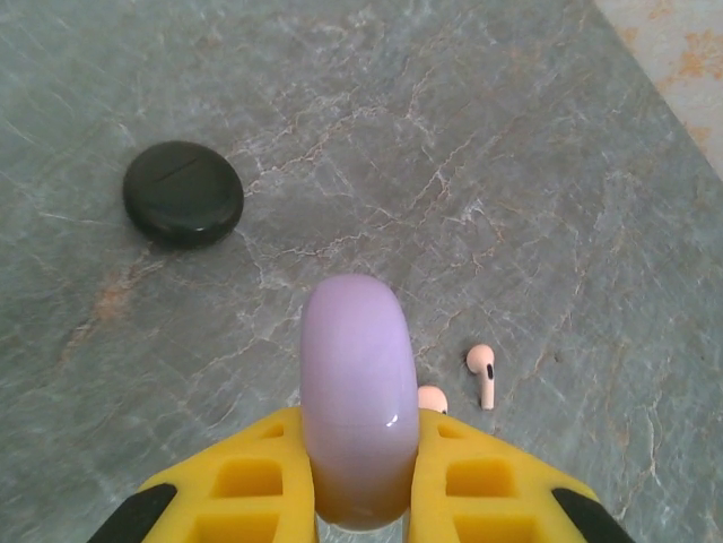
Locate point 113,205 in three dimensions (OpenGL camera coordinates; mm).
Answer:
(-104, 29, -189)

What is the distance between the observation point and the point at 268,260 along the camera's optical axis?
21.0 cm

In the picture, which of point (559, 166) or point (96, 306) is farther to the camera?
point (559, 166)

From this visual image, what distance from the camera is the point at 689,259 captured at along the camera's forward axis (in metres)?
0.372

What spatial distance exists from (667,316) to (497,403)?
187 mm

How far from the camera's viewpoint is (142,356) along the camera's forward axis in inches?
6.79

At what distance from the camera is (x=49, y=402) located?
155 mm

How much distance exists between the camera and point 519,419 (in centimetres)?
23.7

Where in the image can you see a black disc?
(183, 192)

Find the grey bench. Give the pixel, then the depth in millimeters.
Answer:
[542,170], 330 millimeters

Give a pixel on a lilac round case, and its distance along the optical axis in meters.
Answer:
(354,362), 0.070 meters

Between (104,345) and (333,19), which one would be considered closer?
(104,345)

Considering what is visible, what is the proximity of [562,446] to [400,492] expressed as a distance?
21.2cm

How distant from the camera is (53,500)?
0.146 metres

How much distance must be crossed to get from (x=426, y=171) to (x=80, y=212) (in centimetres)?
18.8

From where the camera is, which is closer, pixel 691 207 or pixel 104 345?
pixel 104 345

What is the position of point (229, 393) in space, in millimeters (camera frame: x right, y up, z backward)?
(-52, -49, -181)

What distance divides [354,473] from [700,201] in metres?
0.493

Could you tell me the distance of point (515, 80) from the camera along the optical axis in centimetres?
36.0

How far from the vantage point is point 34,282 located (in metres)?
0.166
